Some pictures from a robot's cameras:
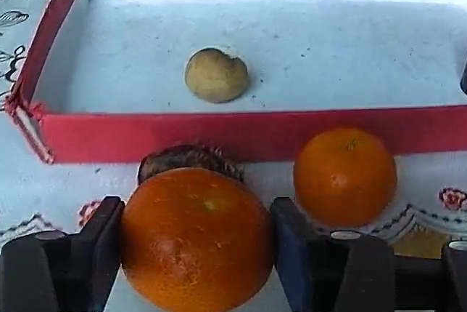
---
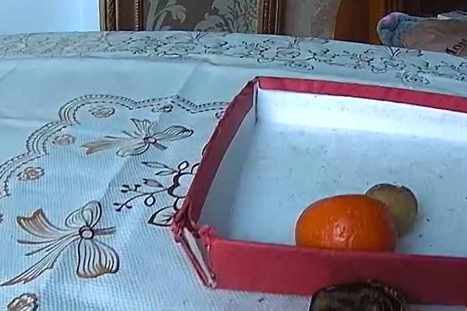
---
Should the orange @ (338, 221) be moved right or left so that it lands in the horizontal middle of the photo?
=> left
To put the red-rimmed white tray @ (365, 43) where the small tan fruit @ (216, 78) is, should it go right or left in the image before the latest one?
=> left
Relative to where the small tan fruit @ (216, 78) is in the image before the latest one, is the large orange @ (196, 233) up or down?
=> down
